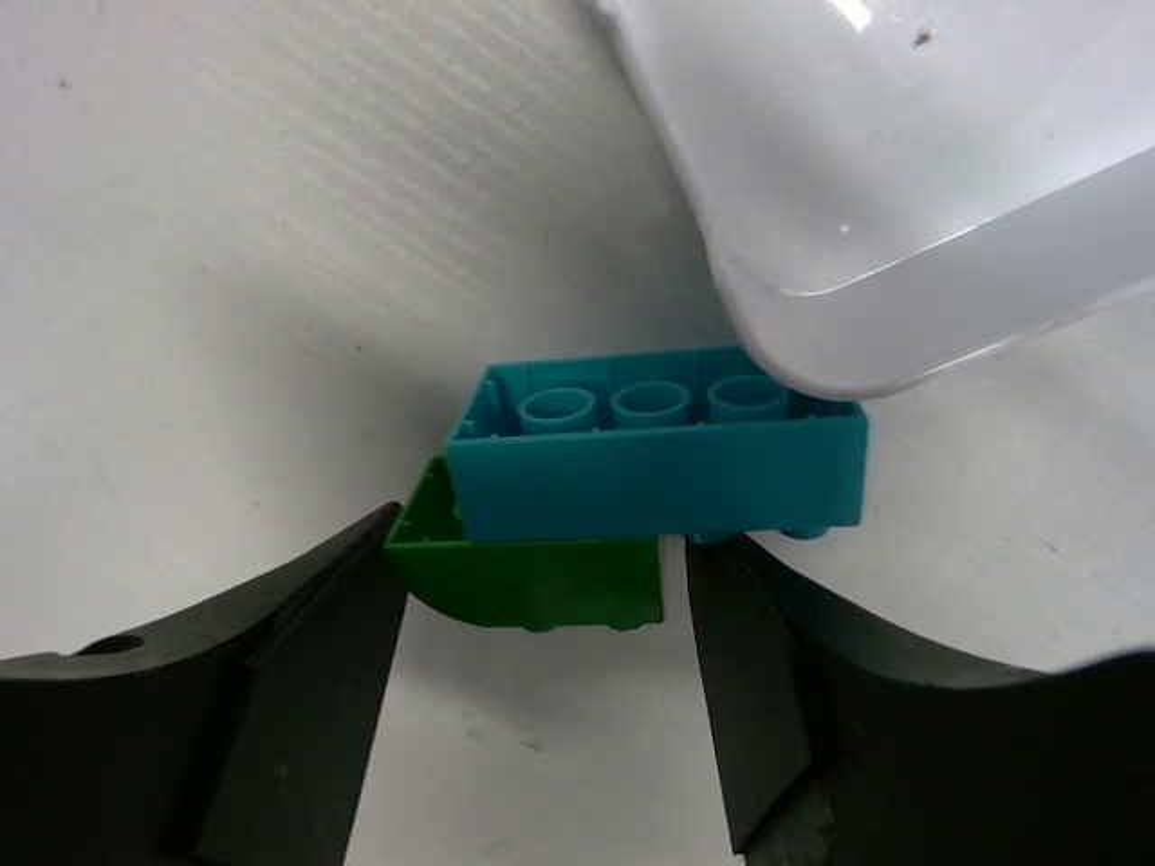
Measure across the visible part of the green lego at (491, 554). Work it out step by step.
True size: about 5.0 cm
Opposite edges: (398, 519), (661, 618)
Apparent size = sqrt((661 - 398)^2 + (618 - 519)^2) = 281 px
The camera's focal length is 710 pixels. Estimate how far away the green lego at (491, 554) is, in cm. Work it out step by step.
Distance from the camera = focal length * true size / apparent size = 710 * 5.0 / 281 = 12.6 cm
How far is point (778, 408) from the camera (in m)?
0.102
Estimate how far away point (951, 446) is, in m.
0.134
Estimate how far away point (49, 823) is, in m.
0.054
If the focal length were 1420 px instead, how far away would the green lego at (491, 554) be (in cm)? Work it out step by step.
Distance from the camera = focal length * true size / apparent size = 1420 * 5.0 / 281 = 25.3 cm
